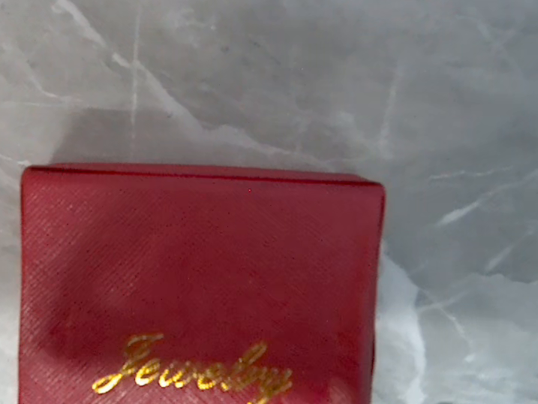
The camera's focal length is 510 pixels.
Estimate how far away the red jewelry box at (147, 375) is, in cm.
11.9
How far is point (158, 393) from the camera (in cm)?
11.7
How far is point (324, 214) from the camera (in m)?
0.12
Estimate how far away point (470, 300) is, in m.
0.14
